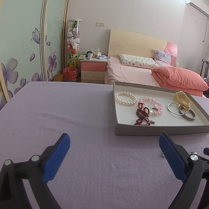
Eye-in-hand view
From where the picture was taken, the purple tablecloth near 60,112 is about 283 millimeters away.
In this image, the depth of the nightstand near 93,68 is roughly 1882 millimeters.
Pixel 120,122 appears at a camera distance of 270 millimeters.
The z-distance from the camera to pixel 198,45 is 1806 millimeters.
